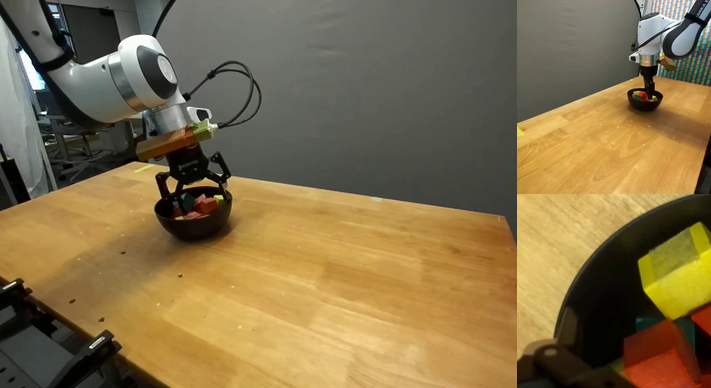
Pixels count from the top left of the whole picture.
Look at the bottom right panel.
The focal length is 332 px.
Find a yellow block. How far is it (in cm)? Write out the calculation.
Position in the image: (688, 274)
Edges: (665, 241), (704, 304)
Size in the image = √((704 − 665)² + (304 − 241)²) = 74 px
True size ≈ 3.8 cm
Depth = focal length × true size ÷ size in the image = 332 × 3.8 ÷ 74 = 17.0 cm
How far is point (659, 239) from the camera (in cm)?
17.1
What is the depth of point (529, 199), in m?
0.22
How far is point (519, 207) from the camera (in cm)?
22.6
